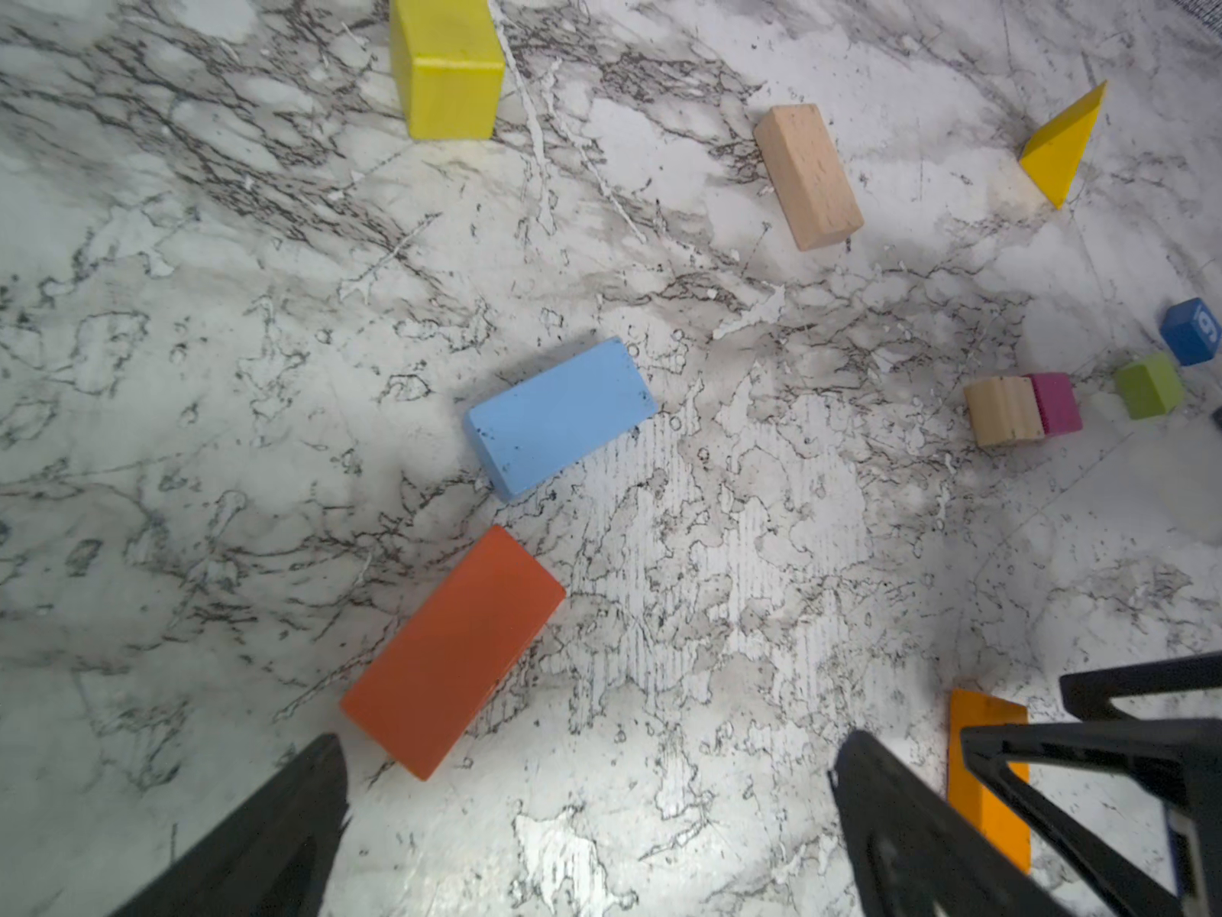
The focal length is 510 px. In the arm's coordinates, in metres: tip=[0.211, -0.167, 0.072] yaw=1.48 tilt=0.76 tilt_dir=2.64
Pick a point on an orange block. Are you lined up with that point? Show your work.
Orange block: at (421, 692)
Going straight down, the gripper lands at: (502, 697)
Offset right in the picture ~ -0.026 m
Offset up in the picture ~ 0.005 m
Picture right, in the arm's axes = (cos(yaw), sin(yaw)) = (cos(1.48), sin(1.48)) = (0.091, 0.996)
Picture up, in the arm's axes = (-sin(yaw), cos(yaw)) = (-0.996, 0.091)
Move = offset right * picture right + offset up * picture up = -0.026 * (0.091, 0.996) + 0.005 * (-0.996, 0.091) = (-0.007, -0.025) m
Goal = tip + move = (0.211, -0.167) + (-0.007, -0.025) = (0.204, -0.192) m
Distance to move = sqrt((-0.007)**2 + (-0.025)**2) = 0.026 m
Lined up (within 0.02 m)? 0.026 >= 0.02, so no
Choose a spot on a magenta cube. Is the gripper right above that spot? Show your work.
Magenta cube: at (1052, 383)
Going straight down, the gripper lands at: (502, 697)
Offset right in the picture ~ 0.275 m
Offset up in the picture ~ 0.126 m
Picture right, in the arm's axes = (cos(yaw), sin(yaw)) = (cos(1.48), sin(1.48)) = (0.091, 0.996)
Picture up, in the arm's axes = (-sin(yaw), cos(yaw)) = (-0.996, 0.091)
Move = offset right * picture right + offset up * picture up = 0.275 * (0.091, 0.996) + 0.126 * (-0.996, 0.091) = (-0.100, 0.285) m
Goal = tip + move = (0.211, -0.167) + (-0.100, 0.285) = (0.111, 0.118) m
Distance to move = sqrt((-0.100)**2 + 0.285**2) = 0.302 m
Lined up (within 0.02 m)? 0.302 >= 0.02, so no
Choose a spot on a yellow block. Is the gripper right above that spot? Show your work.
Yellow block: at (447, 55)
Going straight down, the gripper lands at: (502, 697)
Offset right in the picture ~ -0.031 m
Offset up in the picture ~ 0.181 m
Picture right, in the arm's axes = (cos(yaw), sin(yaw)) = (cos(1.48), sin(1.48)) = (0.091, 0.996)
Picture up, in the arm's axes = (-sin(yaw), cos(yaw)) = (-0.996, 0.091)
Move = offset right * picture right + offset up * picture up = -0.031 * (0.091, 0.996) + 0.181 * (-0.996, 0.091) = (-0.183, -0.014) m
Goal = tip + move = (0.211, -0.167) + (-0.183, -0.014) = (0.028, -0.181) m
Distance to move = sqrt((-0.183)**2 + (-0.014)**2) = 0.184 m
Lined up (within 0.02 m)? 0.184 >= 0.02, so no
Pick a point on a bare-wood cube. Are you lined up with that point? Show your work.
Bare-wood cube: at (808, 176)
Going straight down, the gripper lands at: (502, 697)
Offset right in the picture ~ 0.126 m
Offset up in the picture ~ 0.197 m
Picture right, in the arm's axes = (cos(yaw), sin(yaw)) = (cos(1.48), sin(1.48)) = (0.091, 0.996)
Picture up, in the arm's axes = (-sin(yaw), cos(yaw)) = (-0.996, 0.091)
Move = offset right * picture right + offset up * picture up = 0.126 * (0.091, 0.996) + 0.197 * (-0.996, 0.091) = (-0.185, 0.143) m
Goal = tip + move = (0.211, -0.167) + (-0.185, 0.143) = (0.026, -0.024) m
Distance to move = sqrt((-0.185)**2 + 0.143**2) = 0.234 m
Lined up (within 0.02 m)? 0.234 >= 0.02, so no
